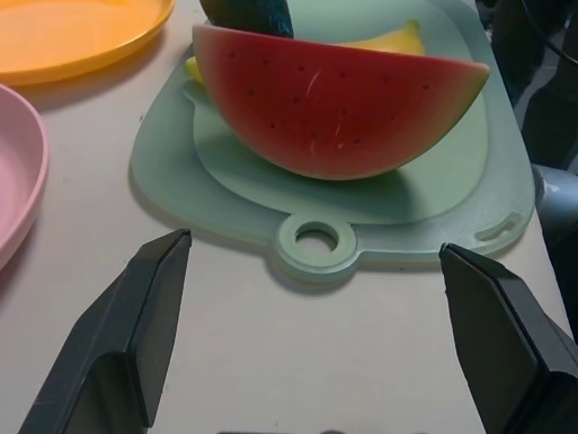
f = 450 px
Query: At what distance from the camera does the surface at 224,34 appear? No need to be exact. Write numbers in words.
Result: Two hundred nine millimetres
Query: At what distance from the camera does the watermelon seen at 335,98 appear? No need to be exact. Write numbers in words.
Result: Two hundred three millimetres
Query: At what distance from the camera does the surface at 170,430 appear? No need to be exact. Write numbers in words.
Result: One hundred fifty-one millimetres
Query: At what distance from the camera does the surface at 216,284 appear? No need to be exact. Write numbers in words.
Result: One hundred ninety-four millimetres
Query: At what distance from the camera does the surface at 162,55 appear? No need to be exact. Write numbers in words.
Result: Three hundred thirty-two millimetres
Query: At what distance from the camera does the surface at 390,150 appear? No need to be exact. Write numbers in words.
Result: Two hundred five millimetres
